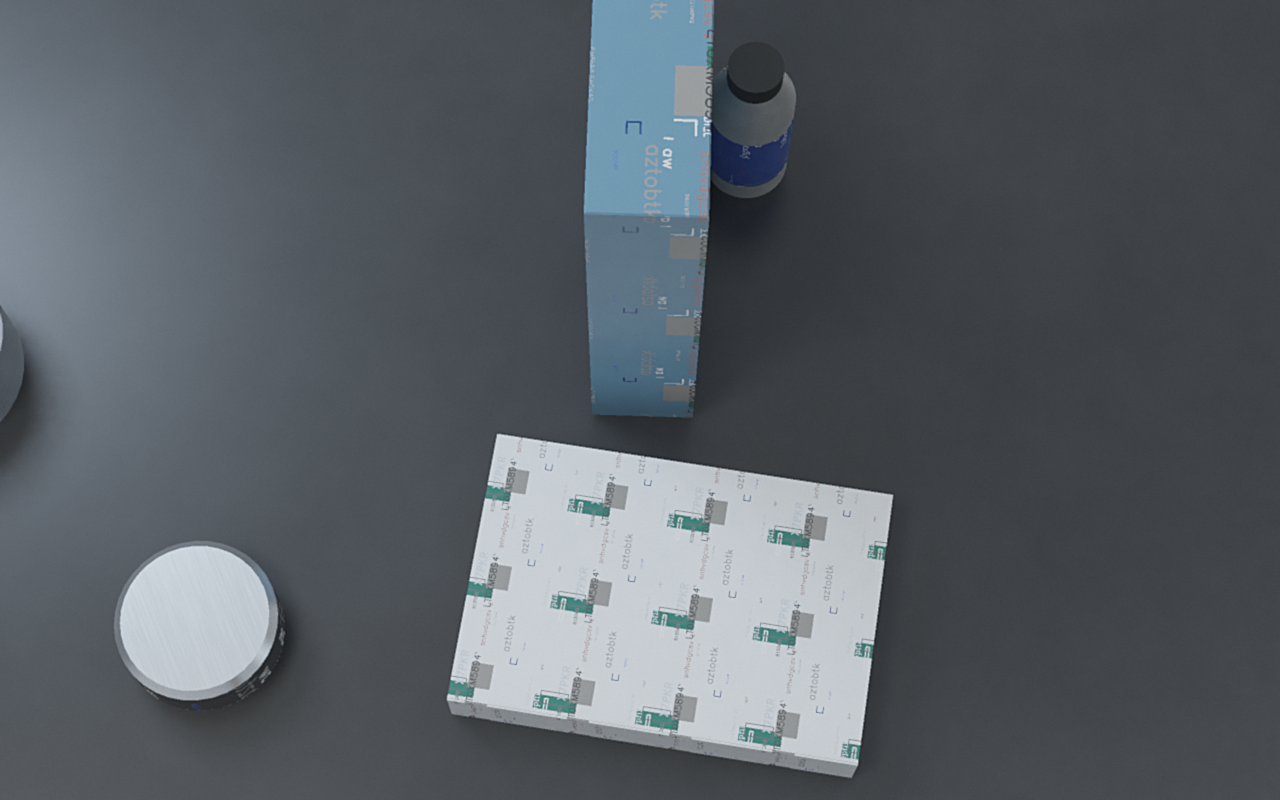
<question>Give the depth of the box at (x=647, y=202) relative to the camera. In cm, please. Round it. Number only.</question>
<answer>104</answer>
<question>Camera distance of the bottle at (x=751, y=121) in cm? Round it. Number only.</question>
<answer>126</answer>
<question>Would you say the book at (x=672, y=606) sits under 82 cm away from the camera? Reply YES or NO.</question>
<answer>NO</answer>
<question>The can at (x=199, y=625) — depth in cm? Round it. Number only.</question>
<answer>122</answer>
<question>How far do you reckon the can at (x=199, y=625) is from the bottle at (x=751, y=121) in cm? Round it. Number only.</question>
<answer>39</answer>
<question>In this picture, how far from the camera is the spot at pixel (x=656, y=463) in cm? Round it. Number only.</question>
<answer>125</answer>
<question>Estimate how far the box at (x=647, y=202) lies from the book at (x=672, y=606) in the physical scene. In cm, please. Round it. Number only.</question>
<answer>27</answer>
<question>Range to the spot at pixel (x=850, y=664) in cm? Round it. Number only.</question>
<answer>122</answer>
